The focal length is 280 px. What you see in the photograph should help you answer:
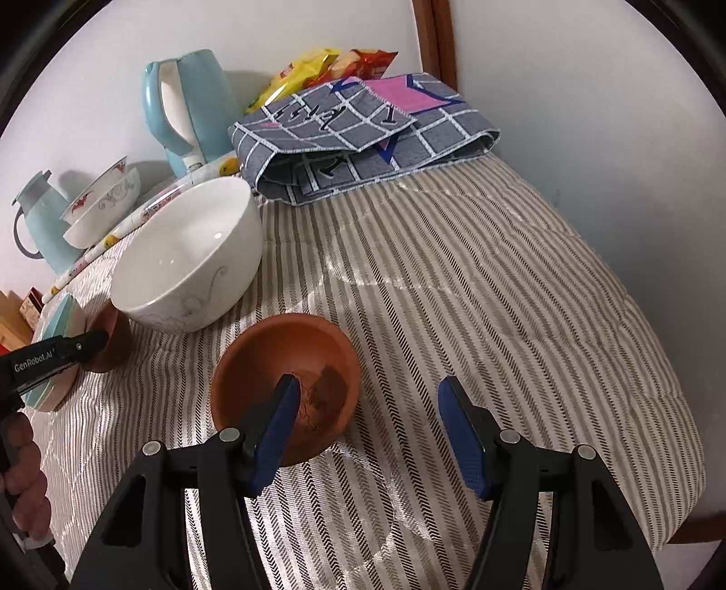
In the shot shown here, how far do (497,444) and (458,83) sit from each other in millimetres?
596

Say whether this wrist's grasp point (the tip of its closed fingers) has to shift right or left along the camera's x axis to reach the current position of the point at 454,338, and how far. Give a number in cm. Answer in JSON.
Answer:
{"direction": "right", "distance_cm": 4.5}

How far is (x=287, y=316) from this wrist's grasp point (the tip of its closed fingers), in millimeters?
53

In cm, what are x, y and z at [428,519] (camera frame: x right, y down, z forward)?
(2.6, 9.3, 9.6)

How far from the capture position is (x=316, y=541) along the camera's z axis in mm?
95

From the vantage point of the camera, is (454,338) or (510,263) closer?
(454,338)

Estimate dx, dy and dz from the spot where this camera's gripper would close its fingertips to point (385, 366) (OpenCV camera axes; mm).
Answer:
(7, -8, 13)

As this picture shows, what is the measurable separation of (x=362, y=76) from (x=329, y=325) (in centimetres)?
34.9

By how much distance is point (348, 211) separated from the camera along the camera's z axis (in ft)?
0.714

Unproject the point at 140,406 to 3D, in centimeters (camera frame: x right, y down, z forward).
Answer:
(-16.8, 7.1, 14.5)

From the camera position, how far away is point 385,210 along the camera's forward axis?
0.213 metres

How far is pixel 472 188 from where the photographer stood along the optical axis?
0.717ft

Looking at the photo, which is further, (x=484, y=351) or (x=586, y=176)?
(x=586, y=176)

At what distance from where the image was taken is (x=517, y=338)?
5.44 inches

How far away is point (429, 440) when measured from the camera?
0.117 metres

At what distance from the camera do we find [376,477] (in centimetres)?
11.2

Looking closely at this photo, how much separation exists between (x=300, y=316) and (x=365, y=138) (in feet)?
0.670

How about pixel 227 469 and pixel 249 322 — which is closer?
pixel 227 469

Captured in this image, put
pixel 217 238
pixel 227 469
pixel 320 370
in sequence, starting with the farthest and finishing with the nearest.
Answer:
pixel 217 238
pixel 320 370
pixel 227 469

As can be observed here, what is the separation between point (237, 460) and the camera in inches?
2.54

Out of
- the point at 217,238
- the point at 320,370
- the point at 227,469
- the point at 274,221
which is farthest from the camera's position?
the point at 274,221

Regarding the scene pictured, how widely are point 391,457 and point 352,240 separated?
0.145 m

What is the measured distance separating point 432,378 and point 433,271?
7.0 centimetres

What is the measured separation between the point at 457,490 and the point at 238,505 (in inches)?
3.73

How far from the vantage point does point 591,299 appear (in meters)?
0.142

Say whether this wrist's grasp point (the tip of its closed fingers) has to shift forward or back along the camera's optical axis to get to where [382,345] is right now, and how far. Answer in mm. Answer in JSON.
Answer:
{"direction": "forward", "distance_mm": 20}

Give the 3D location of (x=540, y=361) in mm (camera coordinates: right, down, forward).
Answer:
(92, 27, 128)
